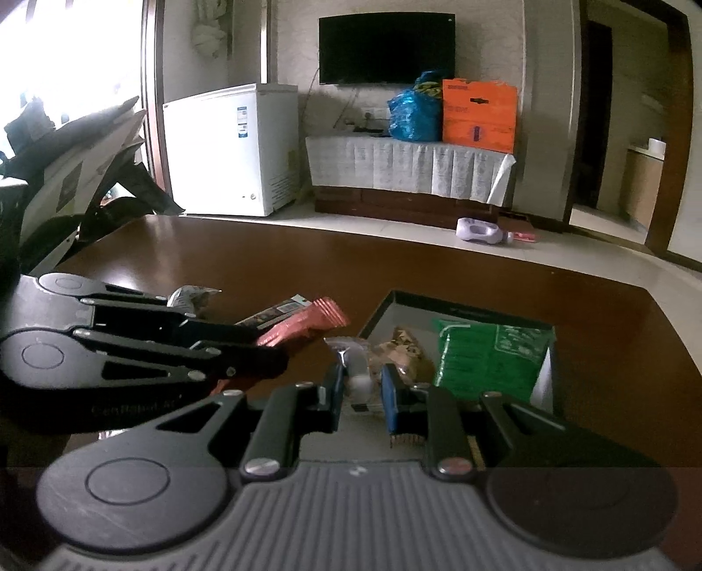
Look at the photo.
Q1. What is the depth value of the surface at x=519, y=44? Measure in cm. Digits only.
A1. 151

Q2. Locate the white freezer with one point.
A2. x=232, y=149

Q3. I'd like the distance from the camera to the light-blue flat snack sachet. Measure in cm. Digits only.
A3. Light-blue flat snack sachet not found.

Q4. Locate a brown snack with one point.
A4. x=403, y=347

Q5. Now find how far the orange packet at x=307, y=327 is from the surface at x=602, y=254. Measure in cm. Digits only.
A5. 238

